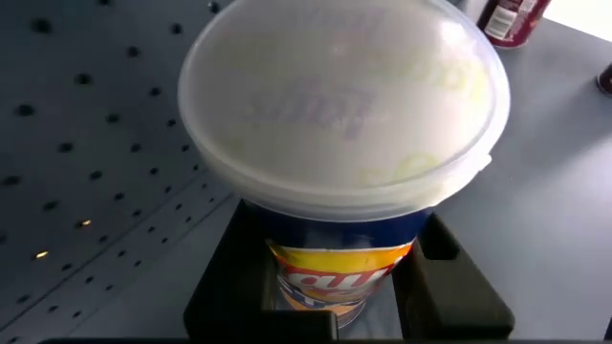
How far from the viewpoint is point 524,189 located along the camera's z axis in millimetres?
285

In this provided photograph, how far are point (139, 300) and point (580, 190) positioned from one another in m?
0.394

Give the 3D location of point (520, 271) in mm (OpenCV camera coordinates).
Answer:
(168, 73, 244)

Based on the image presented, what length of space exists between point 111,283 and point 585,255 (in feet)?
1.238

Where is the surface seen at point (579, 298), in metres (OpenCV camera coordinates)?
(0.201, 0.089, 0.231)

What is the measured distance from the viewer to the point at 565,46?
40.2 cm

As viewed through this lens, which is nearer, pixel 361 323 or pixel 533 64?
pixel 361 323

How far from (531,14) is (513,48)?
4.5 centimetres

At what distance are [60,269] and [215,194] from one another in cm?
12.0

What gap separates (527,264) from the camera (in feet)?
0.810

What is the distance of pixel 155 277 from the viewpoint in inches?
10.10

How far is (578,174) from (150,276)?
39.6 cm

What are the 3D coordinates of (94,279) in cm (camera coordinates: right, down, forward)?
(-15.9, 7.6, 23.2)

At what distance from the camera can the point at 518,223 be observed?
0.877ft

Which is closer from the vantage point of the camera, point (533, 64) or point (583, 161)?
point (583, 161)

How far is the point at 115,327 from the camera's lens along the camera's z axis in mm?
235

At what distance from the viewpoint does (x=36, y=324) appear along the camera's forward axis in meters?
0.218

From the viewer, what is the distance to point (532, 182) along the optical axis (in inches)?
11.41

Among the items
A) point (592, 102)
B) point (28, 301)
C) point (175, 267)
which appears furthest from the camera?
point (592, 102)

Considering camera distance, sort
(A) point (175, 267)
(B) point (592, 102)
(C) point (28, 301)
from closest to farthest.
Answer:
(C) point (28, 301) → (A) point (175, 267) → (B) point (592, 102)

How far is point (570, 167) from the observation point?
29.7 cm

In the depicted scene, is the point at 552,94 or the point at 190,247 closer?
the point at 190,247

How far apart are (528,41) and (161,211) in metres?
0.488
